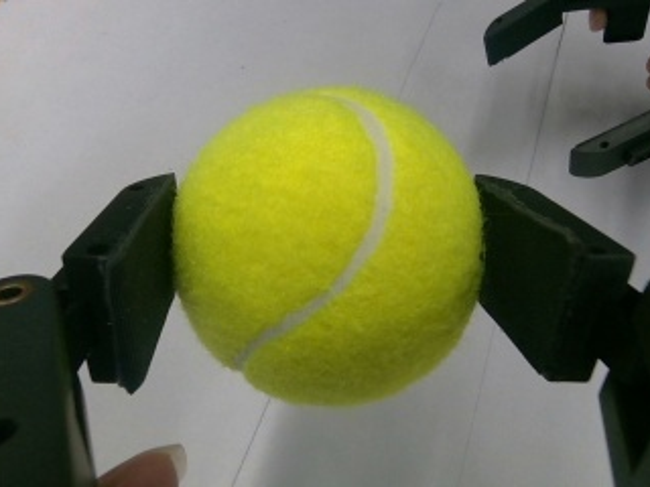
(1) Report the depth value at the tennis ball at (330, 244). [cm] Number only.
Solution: 8.2
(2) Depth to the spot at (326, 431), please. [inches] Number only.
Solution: 8.0
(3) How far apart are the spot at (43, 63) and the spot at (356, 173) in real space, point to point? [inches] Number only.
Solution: 12.0
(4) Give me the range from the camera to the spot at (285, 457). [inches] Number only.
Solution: 7.8
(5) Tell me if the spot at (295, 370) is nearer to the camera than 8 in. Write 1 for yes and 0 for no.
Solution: 1
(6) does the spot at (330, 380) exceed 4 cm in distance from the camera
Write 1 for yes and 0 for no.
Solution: 1
